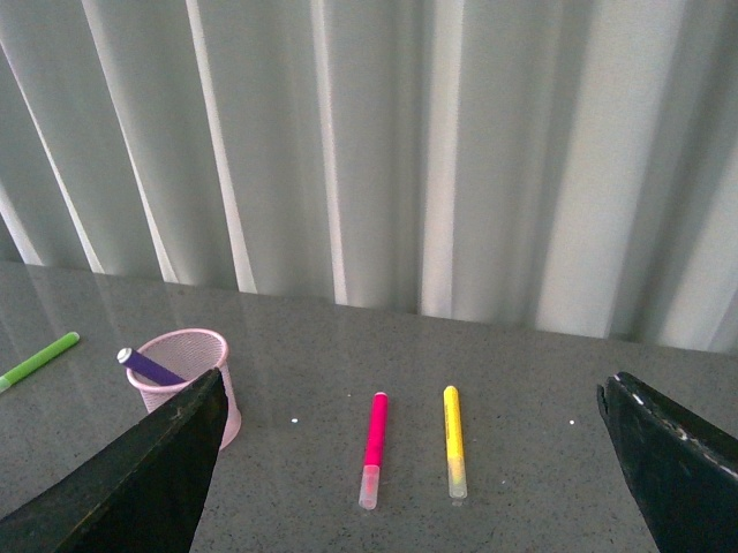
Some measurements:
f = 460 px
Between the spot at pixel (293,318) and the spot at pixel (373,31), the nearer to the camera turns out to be the spot at pixel (373,31).
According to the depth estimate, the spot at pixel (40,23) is 61.5 cm from the camera.
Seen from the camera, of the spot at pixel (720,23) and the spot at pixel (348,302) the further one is the spot at pixel (348,302).
